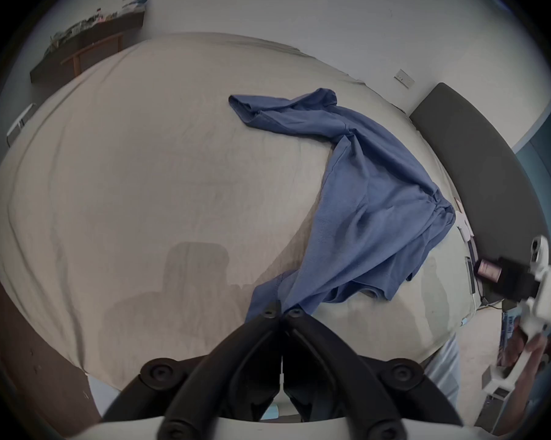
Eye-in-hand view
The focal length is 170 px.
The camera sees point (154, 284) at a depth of 10.8 centimeters.
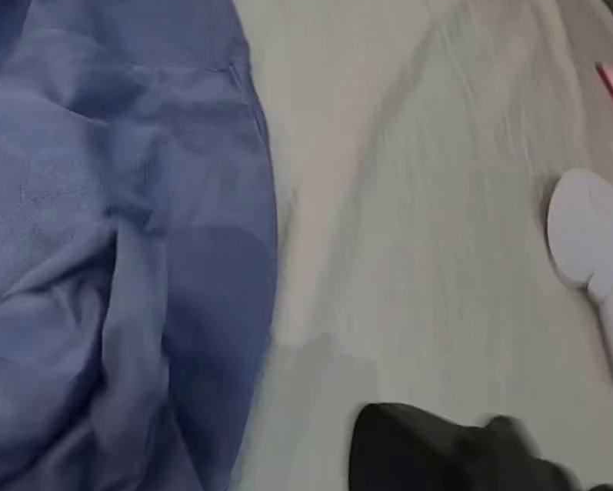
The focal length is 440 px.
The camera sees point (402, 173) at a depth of 22.6 centimeters.
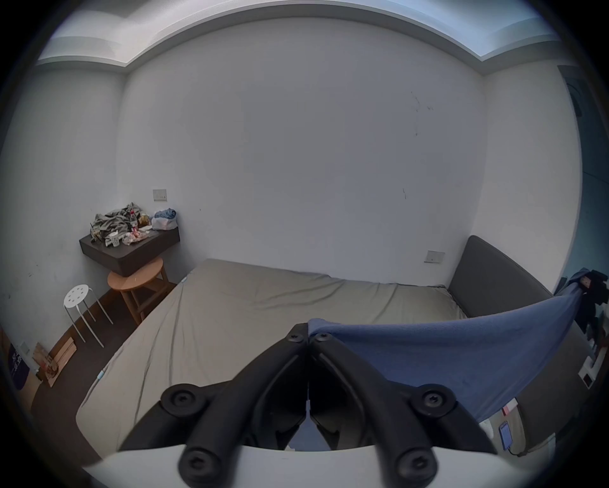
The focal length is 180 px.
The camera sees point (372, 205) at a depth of 101.6 centimeters.
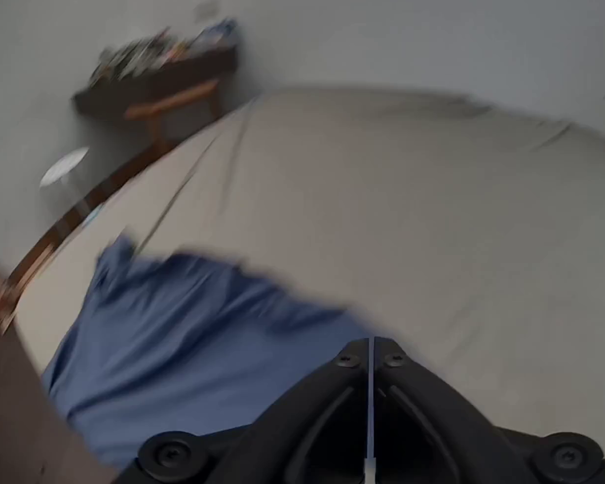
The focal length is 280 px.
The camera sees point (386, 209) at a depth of 39.5 centimeters.
